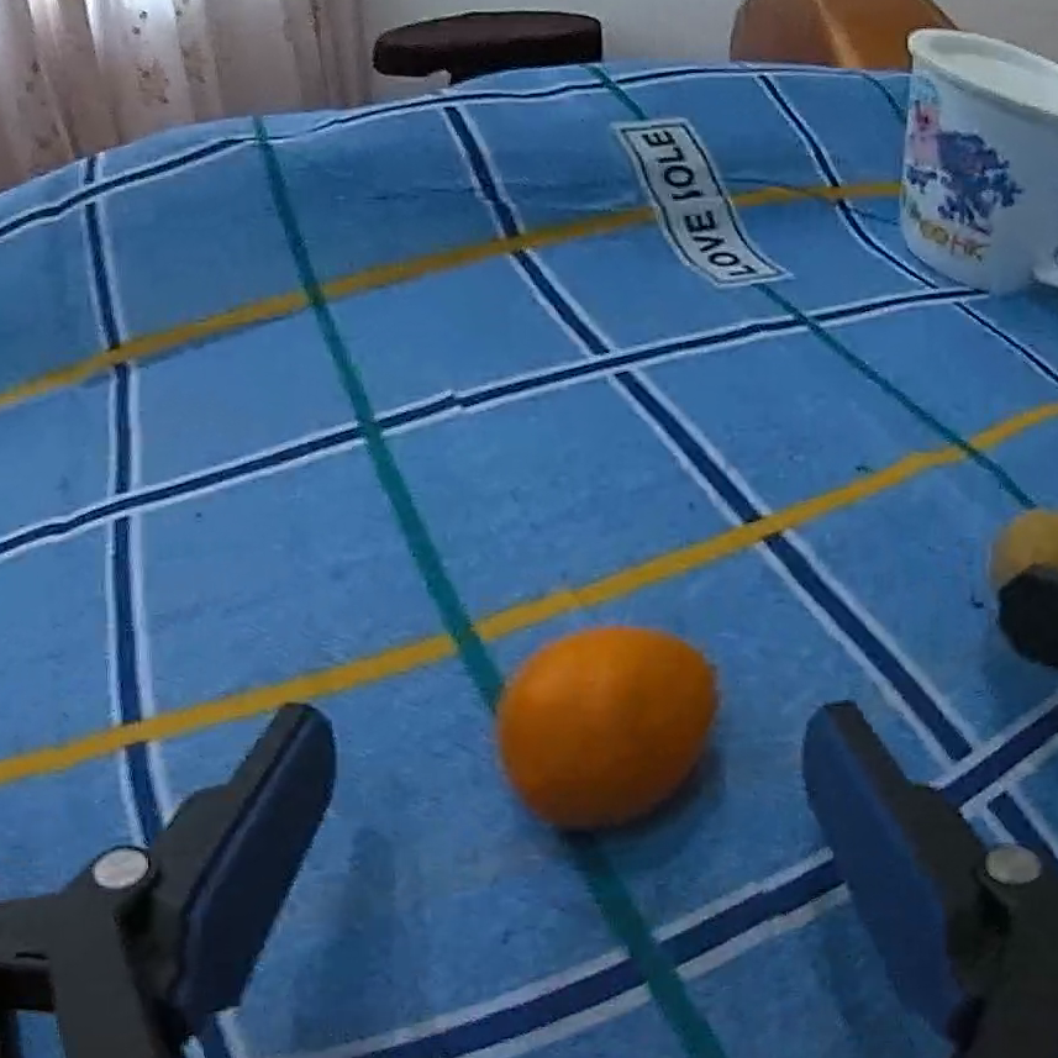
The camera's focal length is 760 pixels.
[INFO] the smooth round orange fruit near column 605, row 717 aperture needed: 38 mm
[INFO] the white mug depth estimate: 224 mm
[INFO] straight-line distance the white mug near column 1004, row 137 to the smooth round orange fruit near column 605, row 717: 260 mm
